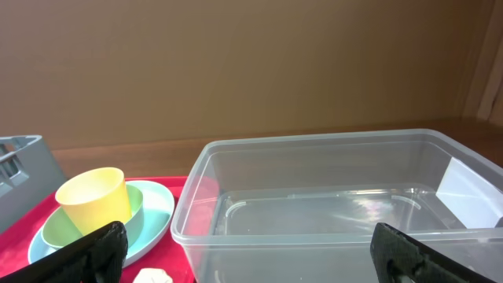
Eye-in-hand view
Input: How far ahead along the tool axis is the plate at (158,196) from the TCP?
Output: ~0.250 metres.
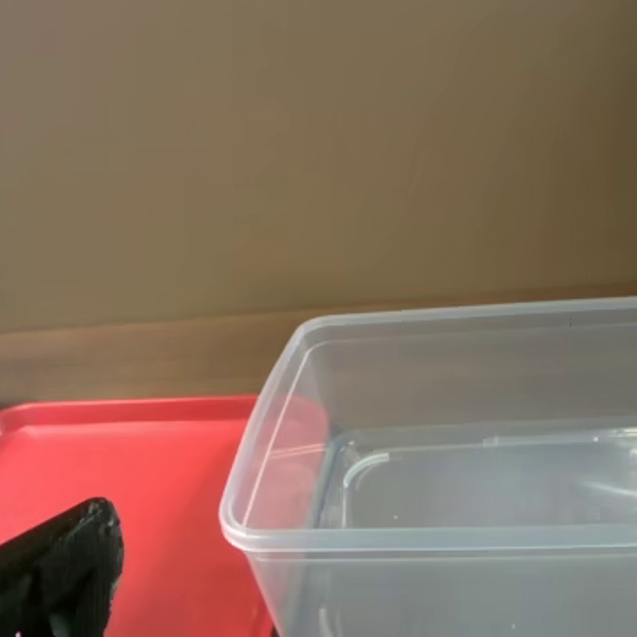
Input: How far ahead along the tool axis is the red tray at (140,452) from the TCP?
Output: ~0.267 metres.
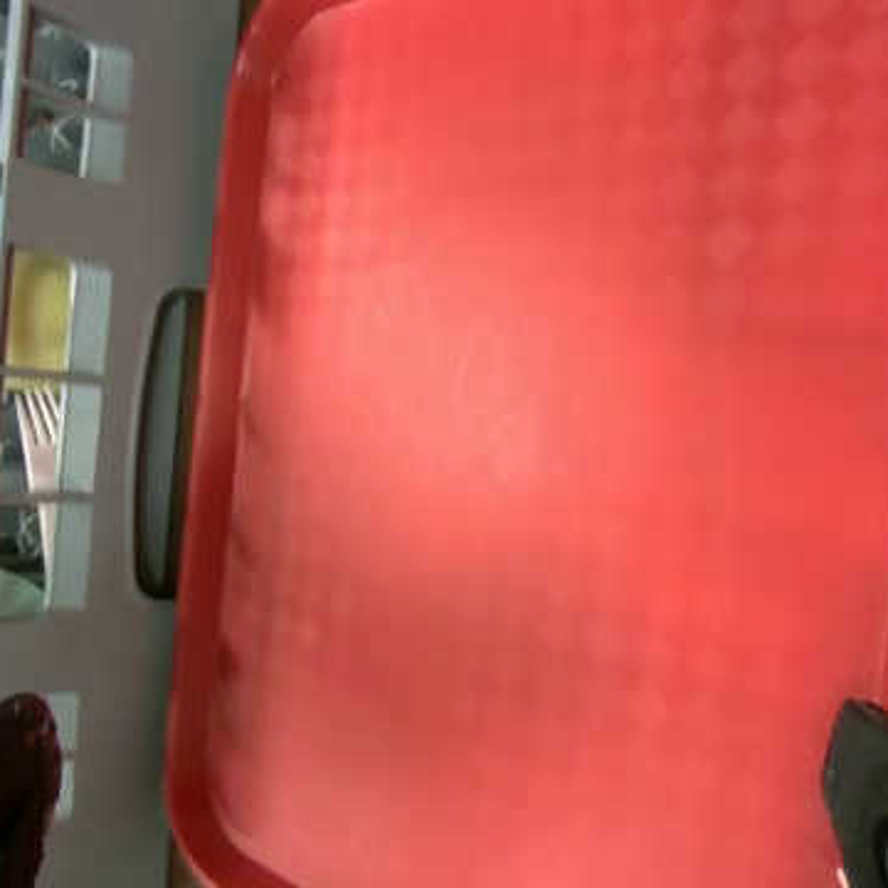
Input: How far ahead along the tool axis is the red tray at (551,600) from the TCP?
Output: ~0.159 metres.
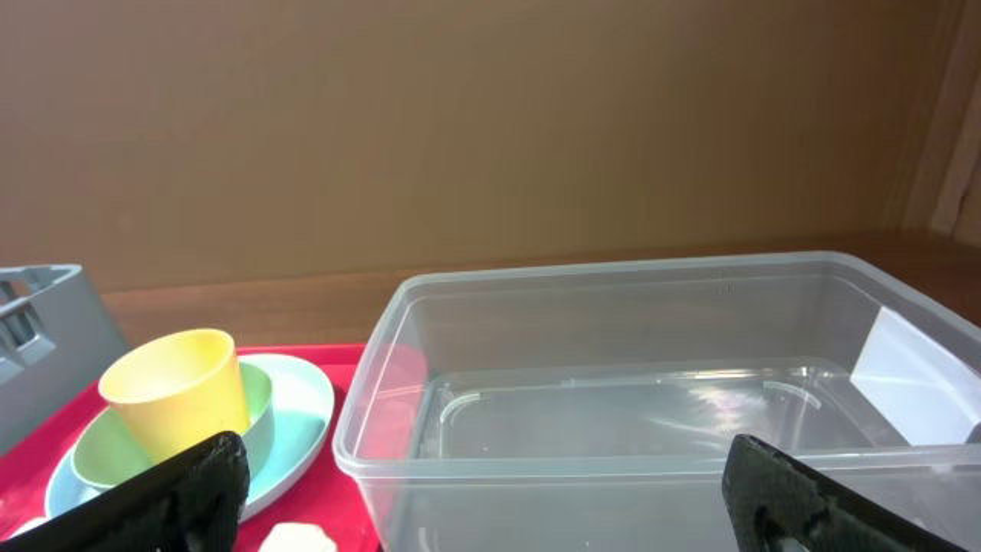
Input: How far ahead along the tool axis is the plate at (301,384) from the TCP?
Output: ~0.252 metres.
